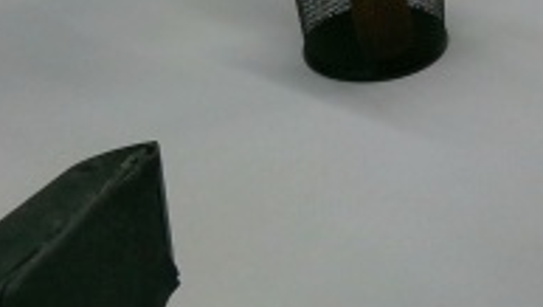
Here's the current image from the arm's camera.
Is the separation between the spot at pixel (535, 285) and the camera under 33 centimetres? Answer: yes
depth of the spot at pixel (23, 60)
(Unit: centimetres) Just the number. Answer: 41.7
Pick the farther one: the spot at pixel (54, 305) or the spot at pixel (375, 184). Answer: spot at pixel (375, 184)
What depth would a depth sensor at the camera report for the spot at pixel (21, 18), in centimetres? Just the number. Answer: 48.0
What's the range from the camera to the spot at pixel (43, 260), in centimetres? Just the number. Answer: 6.9
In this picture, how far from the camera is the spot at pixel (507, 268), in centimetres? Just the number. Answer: 20.1
